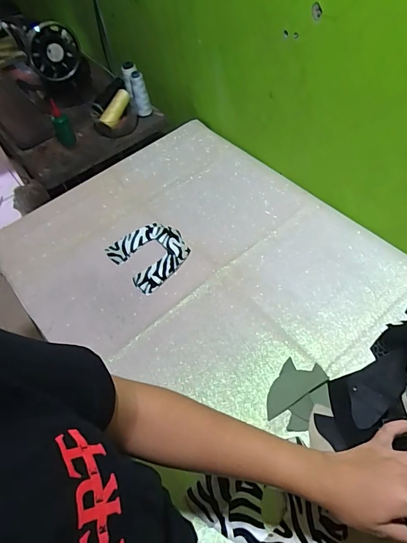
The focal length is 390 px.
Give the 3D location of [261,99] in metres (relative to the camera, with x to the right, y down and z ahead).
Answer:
(0.123, -0.364, 0.824)

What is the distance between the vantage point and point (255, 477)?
0.374 m

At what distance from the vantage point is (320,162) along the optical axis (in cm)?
81.8

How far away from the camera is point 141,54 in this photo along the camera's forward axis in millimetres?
1111

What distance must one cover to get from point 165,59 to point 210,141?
0.952 feet

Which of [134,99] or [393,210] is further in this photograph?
[134,99]

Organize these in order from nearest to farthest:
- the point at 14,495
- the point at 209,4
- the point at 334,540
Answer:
the point at 14,495, the point at 334,540, the point at 209,4

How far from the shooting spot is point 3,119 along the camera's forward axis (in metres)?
1.049

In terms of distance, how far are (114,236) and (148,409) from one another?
50.0 cm

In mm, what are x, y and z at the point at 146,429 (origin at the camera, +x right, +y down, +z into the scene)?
(-53, 149, 366)

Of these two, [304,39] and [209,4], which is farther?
[209,4]

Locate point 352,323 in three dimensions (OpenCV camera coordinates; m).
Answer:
(0.248, 0.086, 0.646)

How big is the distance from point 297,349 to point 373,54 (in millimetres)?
470

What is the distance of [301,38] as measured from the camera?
0.636 meters

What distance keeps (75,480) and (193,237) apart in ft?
2.024

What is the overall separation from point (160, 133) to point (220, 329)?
0.611m

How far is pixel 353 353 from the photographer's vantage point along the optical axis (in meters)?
0.617

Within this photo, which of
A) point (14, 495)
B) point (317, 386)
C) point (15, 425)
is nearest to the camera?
point (14, 495)

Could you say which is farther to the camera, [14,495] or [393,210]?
[393,210]

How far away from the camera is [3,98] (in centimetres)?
111.7

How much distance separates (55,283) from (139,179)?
310 mm

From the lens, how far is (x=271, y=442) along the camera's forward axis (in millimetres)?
387

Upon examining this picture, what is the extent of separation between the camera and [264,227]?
0.800 metres
